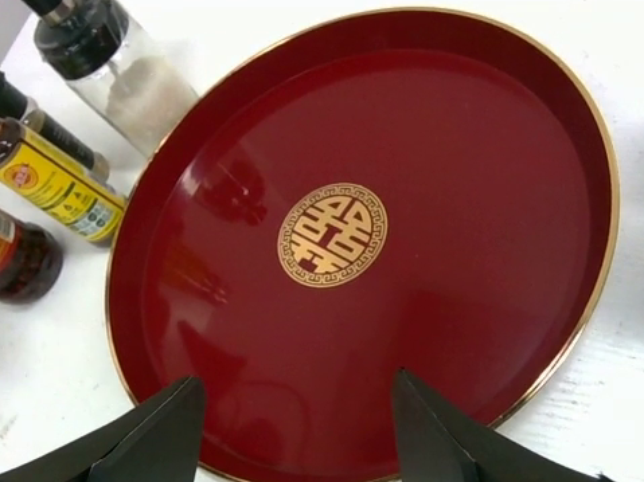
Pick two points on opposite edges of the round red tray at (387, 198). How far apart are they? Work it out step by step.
Physical span ≈ 29.2 cm
Opposite edges: (121, 374), (600, 120)
Apparent span = √((600 − 121)² + (374 − 120)²) = 542 px
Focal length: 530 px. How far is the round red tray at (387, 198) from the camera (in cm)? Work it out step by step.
Distance = focal length × physical span ÷ apparent span = 530 × 29.2 ÷ 542 = 28.6 cm
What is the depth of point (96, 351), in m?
0.369
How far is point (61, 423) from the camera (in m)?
0.358
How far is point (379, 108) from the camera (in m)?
0.337
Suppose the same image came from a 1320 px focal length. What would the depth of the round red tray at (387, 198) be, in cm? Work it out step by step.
Distance = focal length × physical span ÷ apparent span = 1320 × 29.2 ÷ 542 = 71.1 cm
